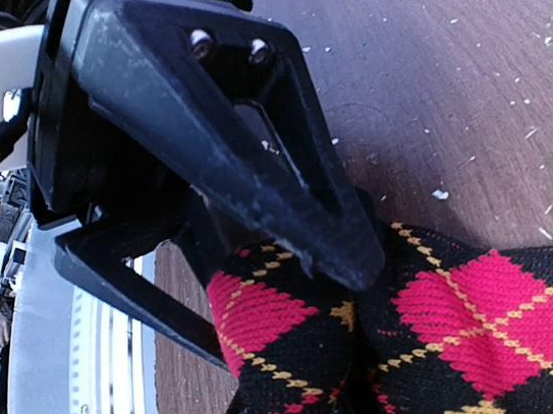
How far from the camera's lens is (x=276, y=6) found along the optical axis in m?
0.205

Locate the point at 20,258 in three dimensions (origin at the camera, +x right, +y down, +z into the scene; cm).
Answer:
(-49.3, 9.7, 53.7)

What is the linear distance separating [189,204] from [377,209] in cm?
7.0

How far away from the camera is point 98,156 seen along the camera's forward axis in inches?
3.53

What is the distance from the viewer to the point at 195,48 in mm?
62

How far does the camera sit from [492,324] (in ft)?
0.217

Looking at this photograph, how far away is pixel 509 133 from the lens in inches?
3.37

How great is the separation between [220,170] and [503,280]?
6.9 cm

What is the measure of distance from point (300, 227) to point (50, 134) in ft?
0.224

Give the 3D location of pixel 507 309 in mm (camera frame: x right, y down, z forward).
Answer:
(54, 24, 66)

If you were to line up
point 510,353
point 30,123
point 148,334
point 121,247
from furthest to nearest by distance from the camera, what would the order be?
point 148,334
point 121,247
point 30,123
point 510,353

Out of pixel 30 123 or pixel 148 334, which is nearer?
pixel 30 123

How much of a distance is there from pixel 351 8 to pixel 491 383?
0.169 meters

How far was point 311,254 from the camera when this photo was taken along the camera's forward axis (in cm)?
6.6

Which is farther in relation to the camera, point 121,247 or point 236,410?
point 121,247

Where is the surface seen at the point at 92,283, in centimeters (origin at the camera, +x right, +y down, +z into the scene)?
(-6.0, 2.4, 9.9)

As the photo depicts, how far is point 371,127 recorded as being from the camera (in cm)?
12.2

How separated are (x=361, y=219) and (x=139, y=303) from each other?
71 millimetres

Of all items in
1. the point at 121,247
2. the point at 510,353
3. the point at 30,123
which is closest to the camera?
the point at 510,353

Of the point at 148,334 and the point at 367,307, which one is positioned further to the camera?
the point at 148,334

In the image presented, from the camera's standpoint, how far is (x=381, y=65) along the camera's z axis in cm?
12.8

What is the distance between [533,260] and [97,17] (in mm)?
107

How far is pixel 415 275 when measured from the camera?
7.7cm
